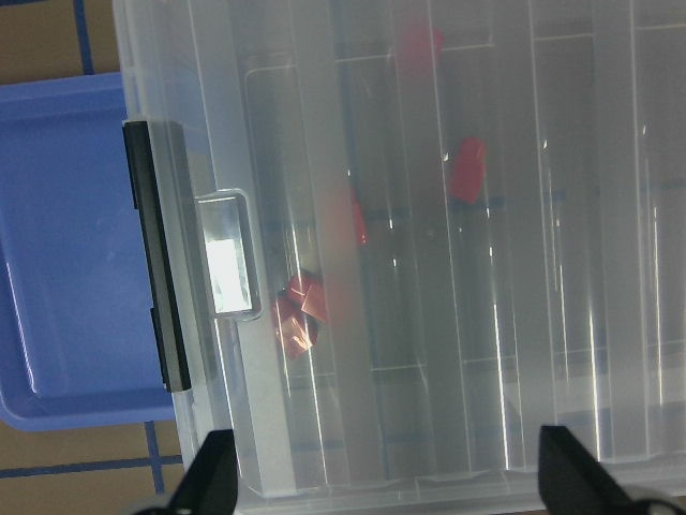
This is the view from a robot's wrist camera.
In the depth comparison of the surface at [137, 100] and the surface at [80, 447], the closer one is the surface at [137, 100].
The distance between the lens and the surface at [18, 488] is 21.1 inches.
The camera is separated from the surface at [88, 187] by 19.1 inches.
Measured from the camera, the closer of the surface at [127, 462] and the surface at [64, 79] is the surface at [64, 79].
